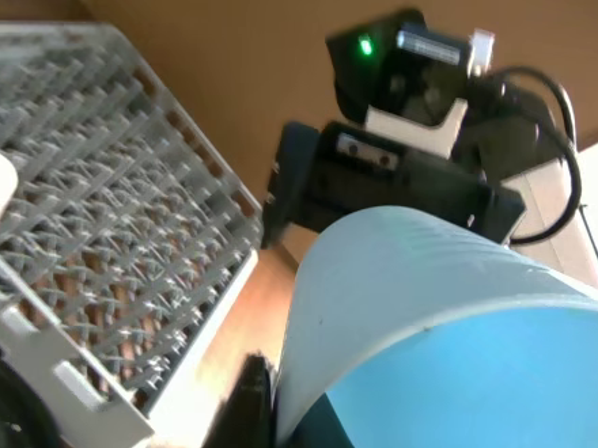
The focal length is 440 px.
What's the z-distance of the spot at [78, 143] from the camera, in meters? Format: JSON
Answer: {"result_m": 0.609}
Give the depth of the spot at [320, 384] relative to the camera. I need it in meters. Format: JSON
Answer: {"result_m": 0.067}
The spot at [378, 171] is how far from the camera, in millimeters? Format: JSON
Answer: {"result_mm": 256}
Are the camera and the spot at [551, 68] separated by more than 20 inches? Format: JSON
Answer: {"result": true}
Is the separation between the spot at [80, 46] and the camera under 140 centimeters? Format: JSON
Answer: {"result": true}
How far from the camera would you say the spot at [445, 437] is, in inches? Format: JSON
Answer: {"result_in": 4.5}
